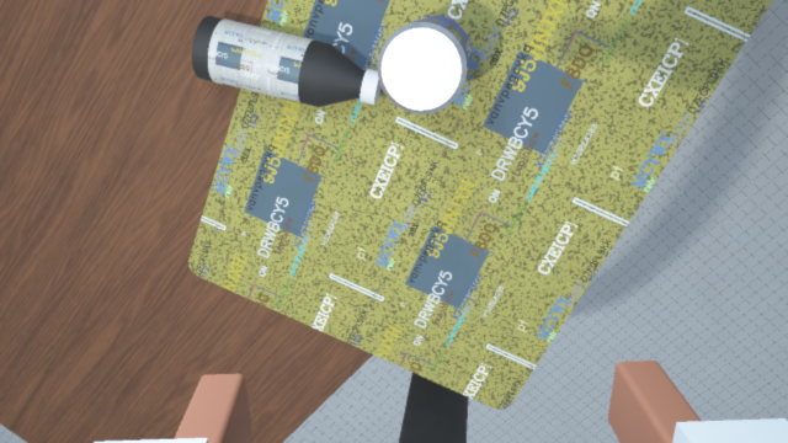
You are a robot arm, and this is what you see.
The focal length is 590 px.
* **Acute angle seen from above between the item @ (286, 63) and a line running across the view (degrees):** 12 degrees
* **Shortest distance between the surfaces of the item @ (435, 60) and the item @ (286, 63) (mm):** 14 mm
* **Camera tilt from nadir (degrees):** 23 degrees
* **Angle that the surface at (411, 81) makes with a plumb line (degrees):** 90 degrees
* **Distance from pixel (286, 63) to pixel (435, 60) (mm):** 149 mm
